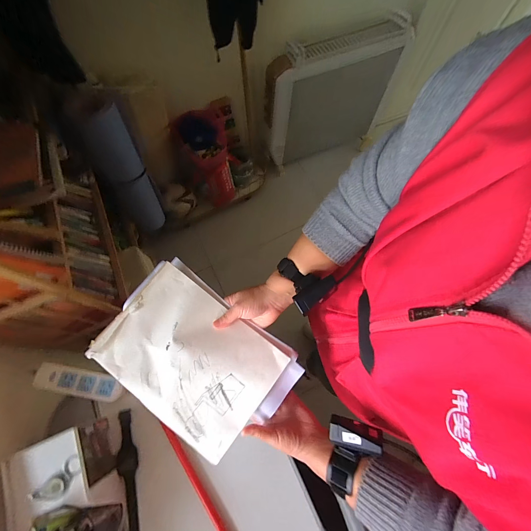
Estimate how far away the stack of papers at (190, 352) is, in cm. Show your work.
Edges: (128, 297), (270, 418)
Actual size ~ 29.9 cm
Apparent size = sqrt((270 - 128)**2 + (418 - 297)**2) = 187 px
Focal length ~ 260 px
Distance = focal length * actual size / apparent size = 260 * 29.9 / 187 = 41.6 cm
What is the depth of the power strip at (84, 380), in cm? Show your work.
Edges: (34, 374), (123, 392)
Actual size ~ 20.5 cm
Apparent size = sqrt((123 - 34)**2 + (392 - 374)**2) = 91 px
Distance = focal length * actual size / apparent size = 260 * 20.5 / 91 = 58.6 cm
